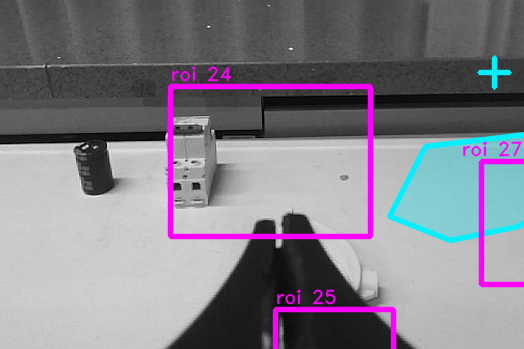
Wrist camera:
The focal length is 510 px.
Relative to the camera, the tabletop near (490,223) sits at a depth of 44.0 centimetres.
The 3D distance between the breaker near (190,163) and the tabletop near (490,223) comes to 26.5 centimetres.
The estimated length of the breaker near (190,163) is 8.3 centimetres.
